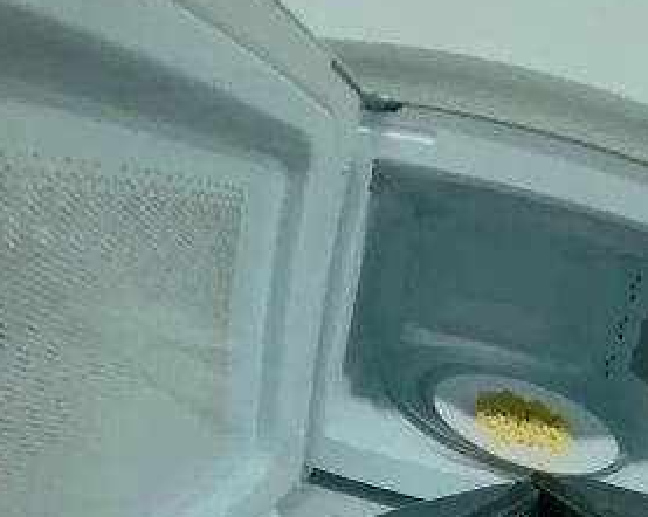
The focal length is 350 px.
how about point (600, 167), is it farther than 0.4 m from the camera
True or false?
false
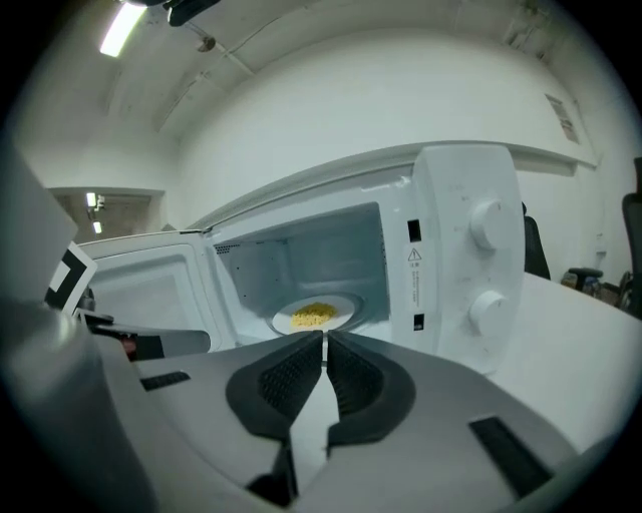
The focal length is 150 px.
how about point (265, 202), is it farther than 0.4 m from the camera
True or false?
false
